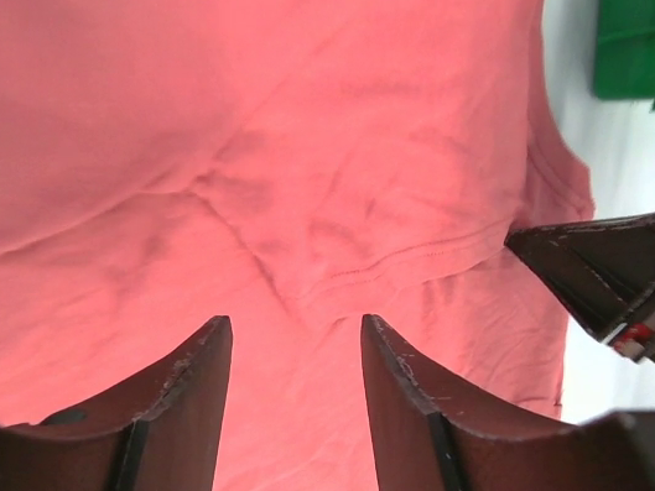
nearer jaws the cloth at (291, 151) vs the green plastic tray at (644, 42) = the cloth
